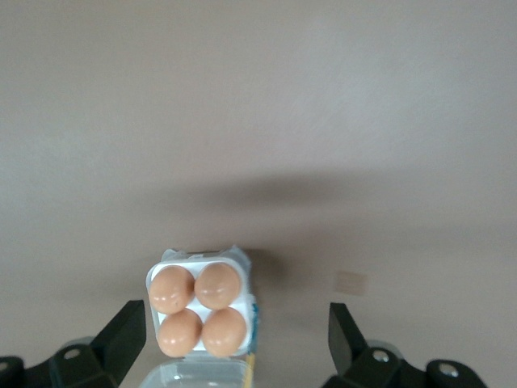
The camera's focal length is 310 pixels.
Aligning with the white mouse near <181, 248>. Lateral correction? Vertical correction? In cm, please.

Not in this picture

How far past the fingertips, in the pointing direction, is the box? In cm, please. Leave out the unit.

12.6

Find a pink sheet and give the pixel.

Not found

